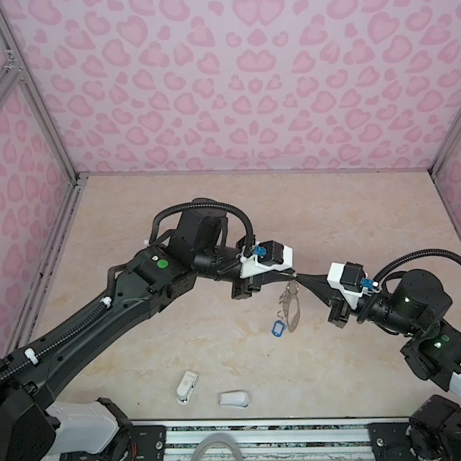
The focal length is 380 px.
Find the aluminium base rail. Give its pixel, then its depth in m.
(298, 454), 0.743 m
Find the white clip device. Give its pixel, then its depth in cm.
(185, 389), 78.4 cm
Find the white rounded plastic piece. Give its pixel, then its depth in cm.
(232, 399), 78.6 cm
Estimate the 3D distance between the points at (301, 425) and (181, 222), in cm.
52.8
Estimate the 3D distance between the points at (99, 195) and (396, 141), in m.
0.935
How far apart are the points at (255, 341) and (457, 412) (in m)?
0.410
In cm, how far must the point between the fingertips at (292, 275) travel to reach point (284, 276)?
2.8
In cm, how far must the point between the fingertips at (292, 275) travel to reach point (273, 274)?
5.6
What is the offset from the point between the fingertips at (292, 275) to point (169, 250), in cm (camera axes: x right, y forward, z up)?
-20.1, -8.0, 5.3
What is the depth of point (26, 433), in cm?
40.3
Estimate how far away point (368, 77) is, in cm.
101.1
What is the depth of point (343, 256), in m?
1.033
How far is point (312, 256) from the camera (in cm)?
103.4
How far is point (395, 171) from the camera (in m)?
1.245
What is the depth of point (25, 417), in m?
0.387
